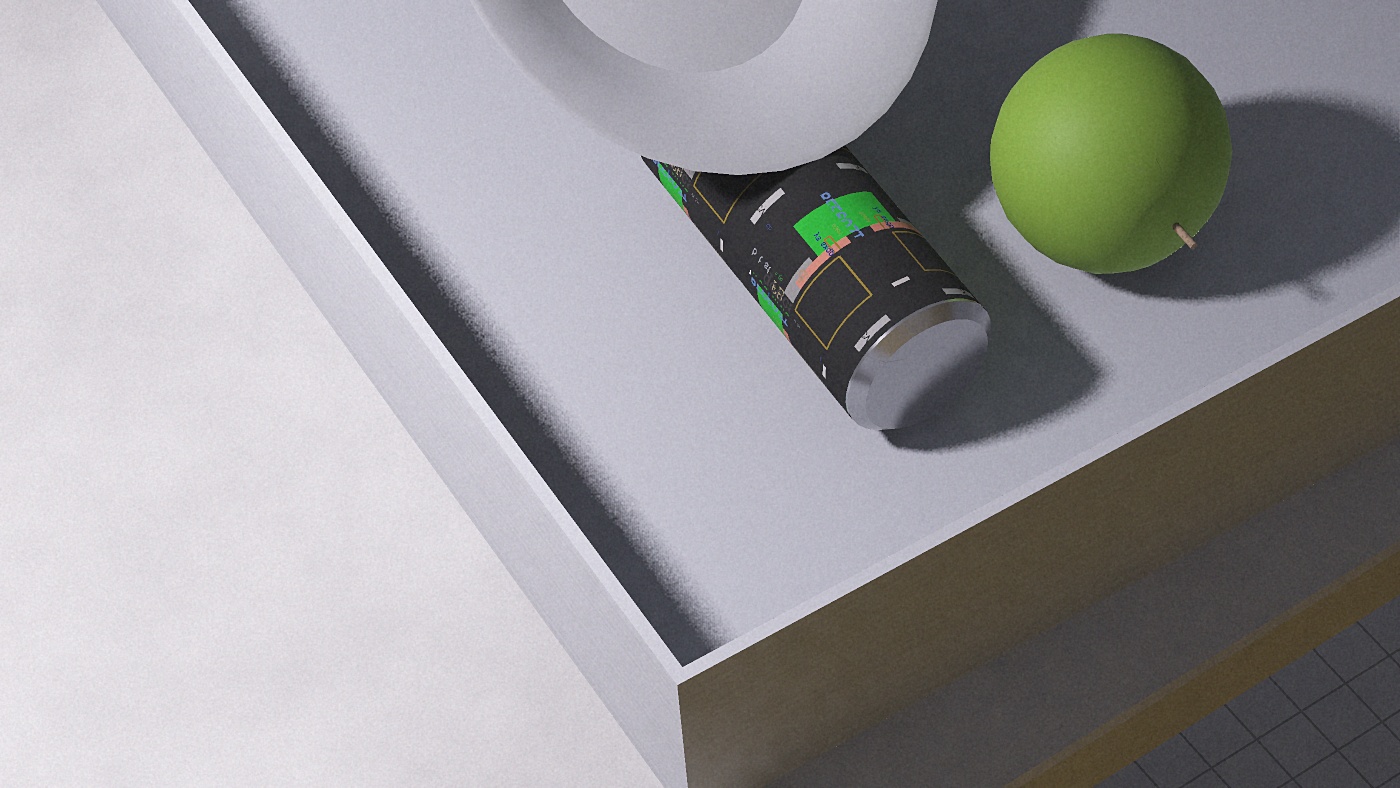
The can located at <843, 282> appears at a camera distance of 1.3 m.
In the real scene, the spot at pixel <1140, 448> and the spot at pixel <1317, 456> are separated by 0.1 m, point to point.
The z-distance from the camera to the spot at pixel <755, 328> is 1.3 m.
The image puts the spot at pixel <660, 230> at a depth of 1.4 m.
